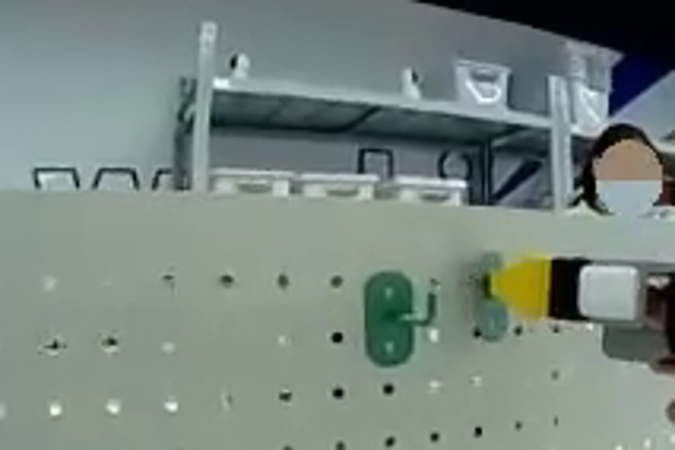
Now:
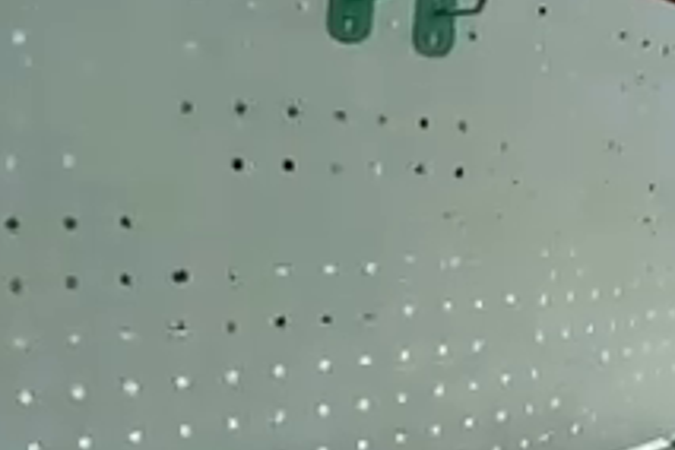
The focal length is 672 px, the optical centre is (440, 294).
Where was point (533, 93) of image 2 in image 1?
[589, 371]
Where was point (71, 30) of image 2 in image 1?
[100, 390]
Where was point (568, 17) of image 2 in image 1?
hidden
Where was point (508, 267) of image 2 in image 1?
out of view
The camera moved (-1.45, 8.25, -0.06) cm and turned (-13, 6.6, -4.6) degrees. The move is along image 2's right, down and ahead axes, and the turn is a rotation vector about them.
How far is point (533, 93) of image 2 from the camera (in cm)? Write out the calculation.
Same point in image 1: (589, 371)
Lens distortion: too large to triangulate
Depth ≈ 38.7 cm
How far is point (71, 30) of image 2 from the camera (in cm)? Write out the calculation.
Same point in image 1: (100, 390)
Lens distortion: too large to triangulate
Depth ≈ 23.5 cm
